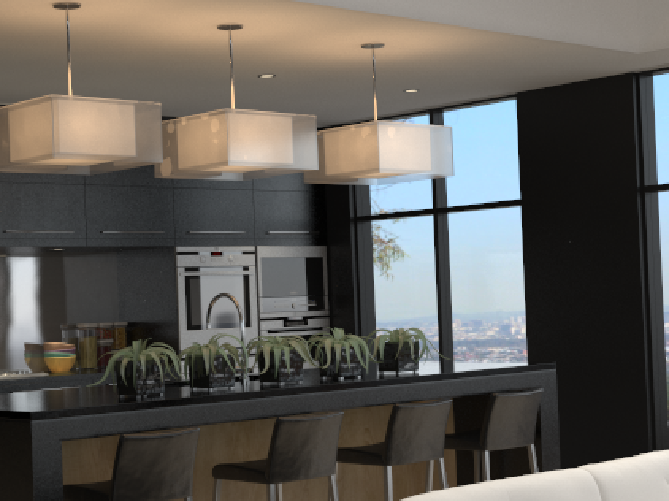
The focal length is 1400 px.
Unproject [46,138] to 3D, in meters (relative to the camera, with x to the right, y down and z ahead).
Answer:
(-1.15, -0.45, 5.56)

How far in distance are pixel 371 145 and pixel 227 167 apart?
0.77m

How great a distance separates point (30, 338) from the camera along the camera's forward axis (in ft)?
30.9

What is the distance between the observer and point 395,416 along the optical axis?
623 centimetres

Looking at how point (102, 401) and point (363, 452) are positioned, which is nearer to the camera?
point (102, 401)

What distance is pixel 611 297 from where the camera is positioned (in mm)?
8644

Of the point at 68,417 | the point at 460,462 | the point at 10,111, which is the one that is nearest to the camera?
the point at 68,417

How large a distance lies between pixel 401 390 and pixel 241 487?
87cm

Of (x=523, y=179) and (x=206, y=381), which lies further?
(x=523, y=179)

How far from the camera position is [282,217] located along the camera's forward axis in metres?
10.1

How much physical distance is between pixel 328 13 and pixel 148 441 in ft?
7.34

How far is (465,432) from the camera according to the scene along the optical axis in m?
7.11

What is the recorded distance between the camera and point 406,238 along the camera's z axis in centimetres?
1000

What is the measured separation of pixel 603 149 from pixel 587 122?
0.21 meters

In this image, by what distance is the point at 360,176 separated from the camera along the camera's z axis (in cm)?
732

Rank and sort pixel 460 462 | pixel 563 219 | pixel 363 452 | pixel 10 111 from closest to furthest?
pixel 10 111
pixel 363 452
pixel 460 462
pixel 563 219

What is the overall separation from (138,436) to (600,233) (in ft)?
14.1

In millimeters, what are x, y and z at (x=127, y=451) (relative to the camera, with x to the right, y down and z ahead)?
(-778, 754, 5213)

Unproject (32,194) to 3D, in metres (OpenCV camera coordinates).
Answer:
(-1.89, -0.35, 8.69)

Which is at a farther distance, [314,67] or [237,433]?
[314,67]

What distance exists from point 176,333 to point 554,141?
2798 mm

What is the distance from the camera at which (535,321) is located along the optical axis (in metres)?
9.06

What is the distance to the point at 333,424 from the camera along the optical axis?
5950 mm
